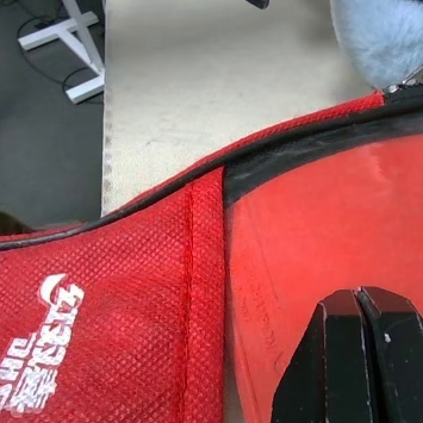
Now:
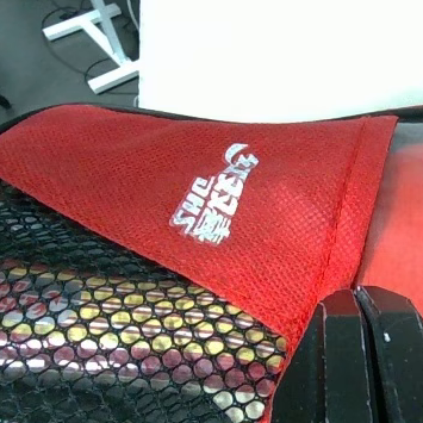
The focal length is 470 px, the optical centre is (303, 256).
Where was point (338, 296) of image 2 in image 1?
on the gripper
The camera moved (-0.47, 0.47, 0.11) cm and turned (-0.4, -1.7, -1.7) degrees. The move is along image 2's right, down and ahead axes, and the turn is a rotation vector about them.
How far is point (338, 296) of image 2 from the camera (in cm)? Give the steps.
Same point in image 1: it moves with the camera, so can't triangulate
Depth by eye ~ 9.6 cm
